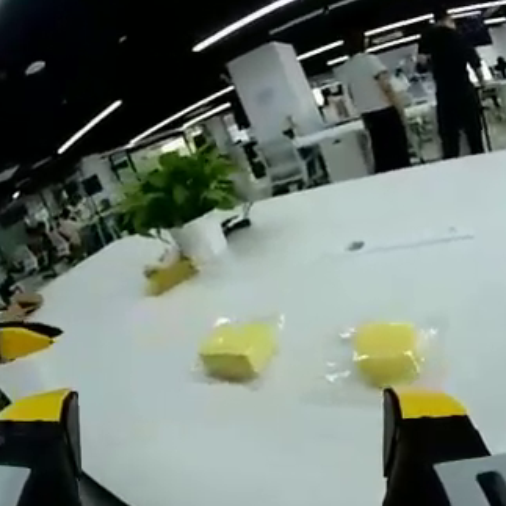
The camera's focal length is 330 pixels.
**Question:** Scanning this photo from top to bottom, which of the yellow silicone block near (237, 350) or the potted plant do you reach last?
**Answer:** The yellow silicone block.

**Question:** Hit the potted plant sideways toward the farthest side edge of the frame. Which way is that, left or right?
**Answer:** Right.

**Question:** The potted plant never gets reached by a sideways scan starting at the image centre if the scan goes which way, right or left?
**Answer:** Right.

**Question:** Suppose a lens blur is added that grows stronger with distance from the camera. Which of the potted plant or the yellow silicone block near (237, 350) would be less blurred?
**Answer:** The yellow silicone block.

